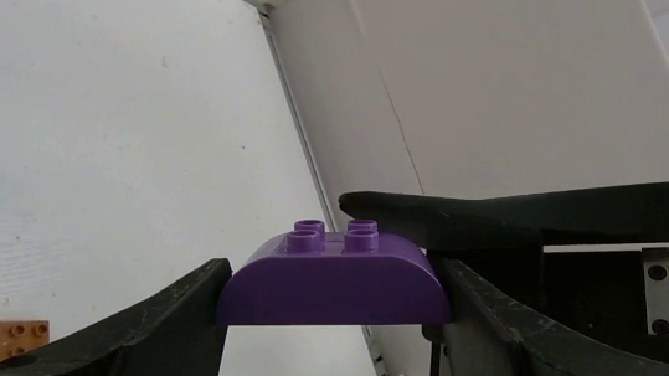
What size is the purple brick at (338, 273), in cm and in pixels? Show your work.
Real span: about 5.2 cm
Edge pixels: (236, 273), (432, 273)
Apparent span = 432 - 236 = 196 px
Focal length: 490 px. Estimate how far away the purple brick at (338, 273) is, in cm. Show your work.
Distance = focal length * real span / apparent span = 490 * 5.2 / 196 = 13.0 cm
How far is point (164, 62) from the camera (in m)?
0.60
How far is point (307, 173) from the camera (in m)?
0.81
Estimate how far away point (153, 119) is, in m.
0.55
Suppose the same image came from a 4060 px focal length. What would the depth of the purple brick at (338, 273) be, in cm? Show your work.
Distance = focal length * real span / apparent span = 4060 * 5.2 / 196 = 107.7 cm
